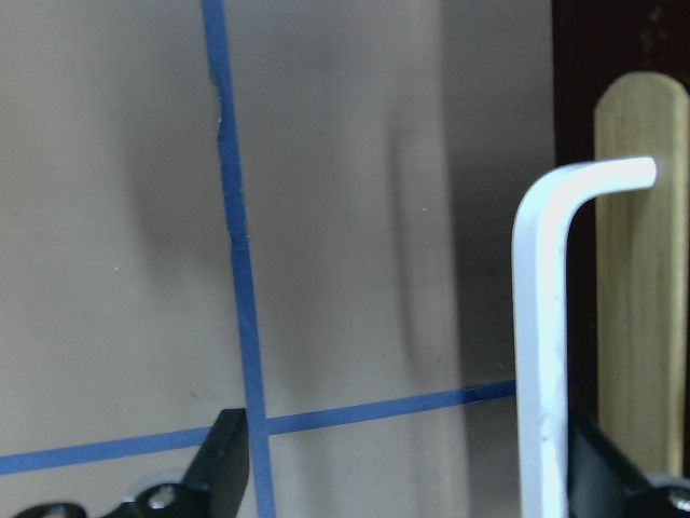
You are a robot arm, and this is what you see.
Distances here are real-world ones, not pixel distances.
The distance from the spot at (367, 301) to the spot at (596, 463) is 6.4 inches.
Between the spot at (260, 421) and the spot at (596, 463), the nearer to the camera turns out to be the spot at (596, 463).
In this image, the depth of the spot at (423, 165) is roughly 10.6 inches.
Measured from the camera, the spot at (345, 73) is 10.0 inches away.
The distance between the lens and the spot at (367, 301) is 10.7 inches.
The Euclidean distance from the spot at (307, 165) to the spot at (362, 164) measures 1.1 inches.
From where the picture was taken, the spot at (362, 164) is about 10.3 inches away.
